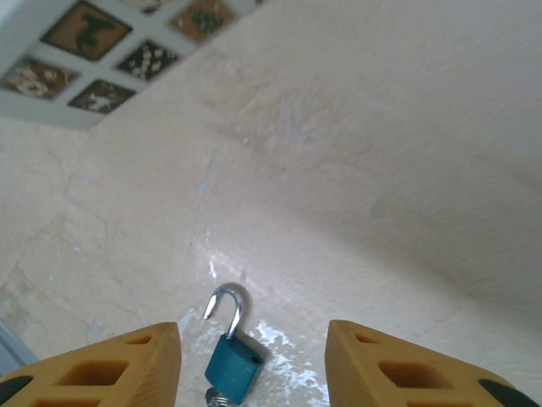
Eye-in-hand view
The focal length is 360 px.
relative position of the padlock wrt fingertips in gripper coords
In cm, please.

Left 1.0 cm; down 7.0 cm; forward 4.9 cm.

